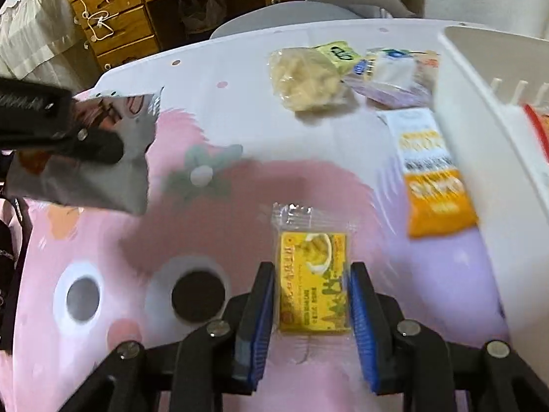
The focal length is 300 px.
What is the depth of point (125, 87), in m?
0.347
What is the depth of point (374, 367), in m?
0.066
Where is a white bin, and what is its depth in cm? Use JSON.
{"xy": [498, 129], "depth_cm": 15.1}
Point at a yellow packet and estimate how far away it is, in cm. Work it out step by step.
Pixel: (314, 277)
Edges: (275, 270), (349, 268)
Span in the image = sqrt((349 - 275)^2 + (270 - 268)^2) = 74 px
Physical span ≈ 2.7 cm
Distance = focal length * physical span / span in the image = 300 * 2.7 / 74 = 10.9 cm
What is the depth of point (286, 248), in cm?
11.4
